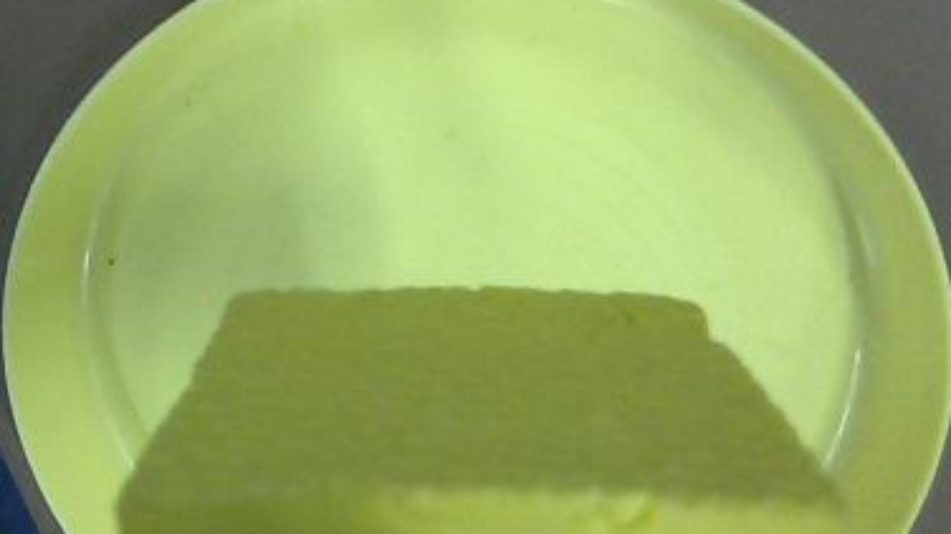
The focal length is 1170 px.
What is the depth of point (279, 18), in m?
0.23
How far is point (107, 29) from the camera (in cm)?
23.3
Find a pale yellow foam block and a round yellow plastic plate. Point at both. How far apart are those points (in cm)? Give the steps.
Pale yellow foam block: pixel (433, 520), depth ~ 9.1 cm
Round yellow plastic plate: pixel (433, 107), depth ~ 23.0 cm
Difference in the image plane ~ 3.7 cm
Depth difference = 23.0 - 9.1 = 13.9 cm
Straight-line distance = sqrt(difference in the image plane**2 + depth difference**2) = sqrt(3.7**2 + 13.9**2) = 14.4 cm
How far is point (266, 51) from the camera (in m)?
0.23
